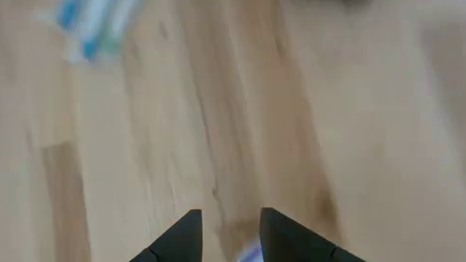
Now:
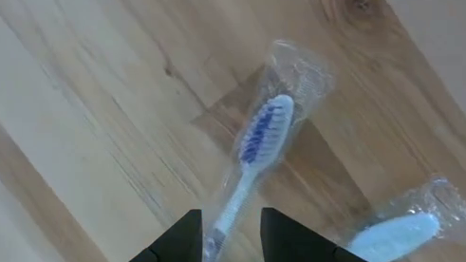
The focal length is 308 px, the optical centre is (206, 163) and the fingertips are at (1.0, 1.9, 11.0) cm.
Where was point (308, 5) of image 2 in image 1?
[304, 198]
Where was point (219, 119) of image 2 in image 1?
[230, 234]
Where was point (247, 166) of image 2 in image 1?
out of view
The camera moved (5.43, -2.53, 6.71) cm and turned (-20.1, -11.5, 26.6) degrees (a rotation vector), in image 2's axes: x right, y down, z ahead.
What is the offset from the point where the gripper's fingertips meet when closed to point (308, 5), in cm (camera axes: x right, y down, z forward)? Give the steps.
Match in image 1: (304, 198)
Lens distortion: small
Corrected for the turn = (304, 198) rotated by (20.1, 11.5, -26.6) degrees = (363, 19)
Disparity in x = 363 - 308 = 55 px
Pixels from centre = 363 - 206 = 157 px
Depth = (focal length × move right - pixels from centre × move ahead) / disparity = (308 × 5.43 - 157 × 6.71) / 55 = (1672.44 - 1053.47) / 55 = 618.97 / 55 = 11.3 cm
Right of the camera = (x - centre x) × depth / focal length = (308 - 206) × 11.3 / 308 = 3.7 cm
Down from the camera = (y - centre y) × depth / focal length = (5 - 163) × 11.3 / 308 = -5.8 cm
Offset = (right, down, depth) - fingertips = (3.7, -5.8, 11.3) - (1.0, 1.9, 11.0) = (2.7, -7.7, 0.3) cm
Is that point where the fingertips would close? no
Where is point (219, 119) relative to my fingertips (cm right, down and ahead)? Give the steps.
Match in image 1: (230, 234)
Lens distortion: small
Corrected for the turn = (230, 234) rotated by (20.1, 11.5, -26.6) degrees = (297, 95)
Disparity in x = 297 - 219 = 78 px
Pixels from centre = 297 - 206 = 91 px
Depth = (focal length × move right - pixels from centre × move ahead) / disparity = (308 × 5.43 - 91 × 6.71) / 78 = (1672.44 - 610.61) / 78 = 1061.83 / 78 = 13.6 cm
Right of the camera = (x - centre x) × depth / focal length = (219 - 206) × 13.6 / 308 = 0.6 cm
Down from the camera = (y - centre y) × depth / focal length = (119 - 163) × 13.6 / 308 = -1.9 cm
Offset = (right, down, depth) - fingertips = (0.6, -1.9, 13.6) - (1.0, 1.9, 11.0) = (-0.4, -3.8, 2.6) cm
Is that point where the fingertips would close? no
